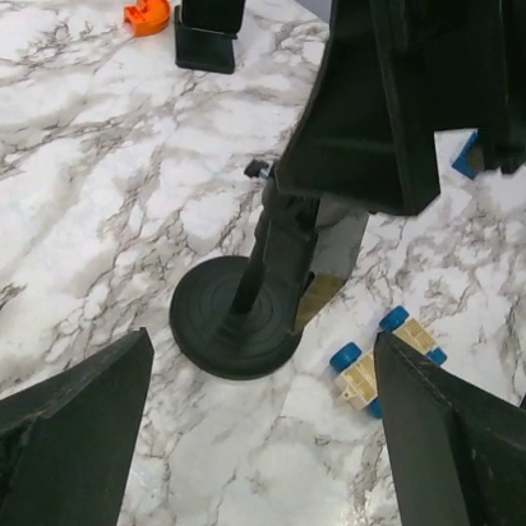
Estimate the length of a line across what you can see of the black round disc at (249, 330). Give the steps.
Actual span ~ 10.9 cm
Opposite edges: (179, 284), (289, 356)
Span in pixels = sqrt((289 - 179)**2 + (356 - 284)**2) = 131 px
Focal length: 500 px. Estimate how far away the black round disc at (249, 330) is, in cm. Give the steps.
Depth = focal length * actual span / span in pixels = 500 * 10.9 / 131 = 41.6 cm
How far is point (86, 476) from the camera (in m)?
0.10
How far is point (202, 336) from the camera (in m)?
0.40
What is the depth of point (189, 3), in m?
0.55
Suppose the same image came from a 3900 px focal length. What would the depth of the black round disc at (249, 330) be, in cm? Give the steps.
Depth = focal length * actual span / span in pixels = 3900 * 10.9 / 131 = 324.5 cm
